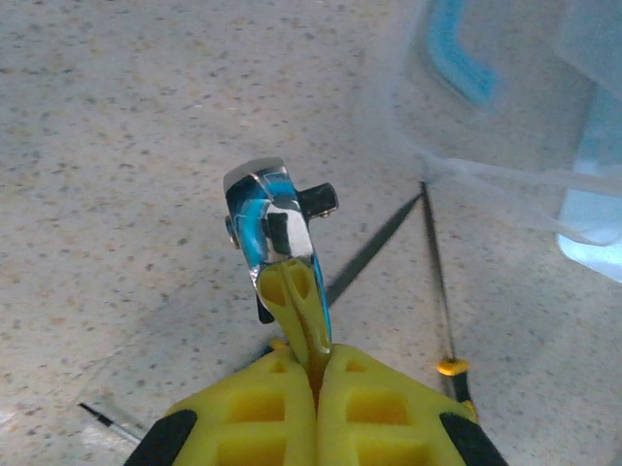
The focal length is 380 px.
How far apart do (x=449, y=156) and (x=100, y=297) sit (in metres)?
0.202

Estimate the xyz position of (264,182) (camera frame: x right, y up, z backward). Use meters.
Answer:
(-0.009, 0.010, -0.076)

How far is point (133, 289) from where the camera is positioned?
0.171m

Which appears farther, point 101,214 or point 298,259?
point 101,214

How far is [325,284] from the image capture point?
0.664 ft

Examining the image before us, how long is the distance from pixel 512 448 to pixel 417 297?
0.423 ft

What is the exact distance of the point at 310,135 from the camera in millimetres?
198

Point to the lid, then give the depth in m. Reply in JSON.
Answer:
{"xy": [467, 107], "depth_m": 0.232}

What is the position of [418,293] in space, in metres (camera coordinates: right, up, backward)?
(0.063, -0.036, -0.222)

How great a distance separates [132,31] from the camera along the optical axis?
6.68 inches

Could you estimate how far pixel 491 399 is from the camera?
9.49 inches

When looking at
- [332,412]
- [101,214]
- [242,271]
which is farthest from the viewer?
[242,271]

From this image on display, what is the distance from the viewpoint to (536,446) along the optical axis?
25.4cm

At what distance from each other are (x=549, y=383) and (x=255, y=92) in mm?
269

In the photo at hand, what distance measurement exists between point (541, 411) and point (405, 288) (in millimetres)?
142

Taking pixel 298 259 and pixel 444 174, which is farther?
pixel 444 174

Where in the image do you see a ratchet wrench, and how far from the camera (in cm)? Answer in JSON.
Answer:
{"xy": [272, 218], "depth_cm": 7.6}

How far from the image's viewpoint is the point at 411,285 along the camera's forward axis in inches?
8.66

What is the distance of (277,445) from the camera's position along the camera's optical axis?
0.185 ft
